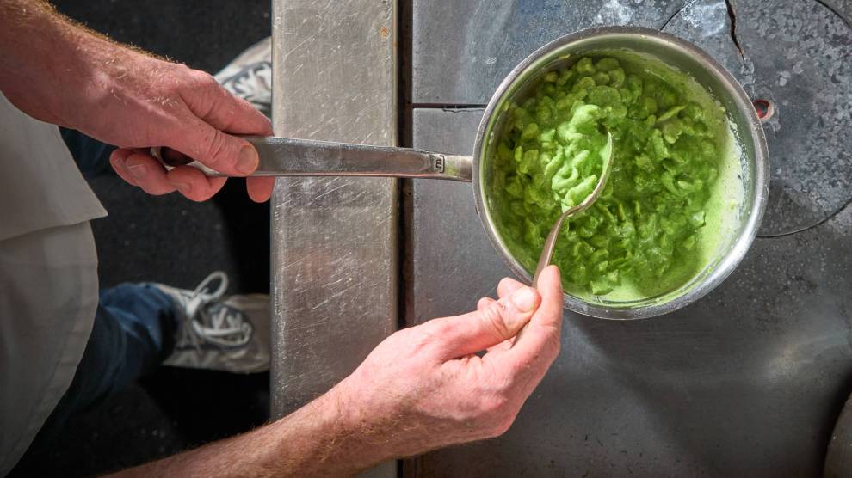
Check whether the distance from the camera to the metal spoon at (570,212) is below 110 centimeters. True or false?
true
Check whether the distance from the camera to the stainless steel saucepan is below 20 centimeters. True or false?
false
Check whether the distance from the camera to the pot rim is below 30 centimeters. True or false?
false
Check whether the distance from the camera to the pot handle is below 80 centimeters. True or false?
true
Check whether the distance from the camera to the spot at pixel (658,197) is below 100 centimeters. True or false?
true
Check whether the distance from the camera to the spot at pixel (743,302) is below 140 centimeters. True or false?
true
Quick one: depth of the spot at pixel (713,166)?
54.4 centimeters
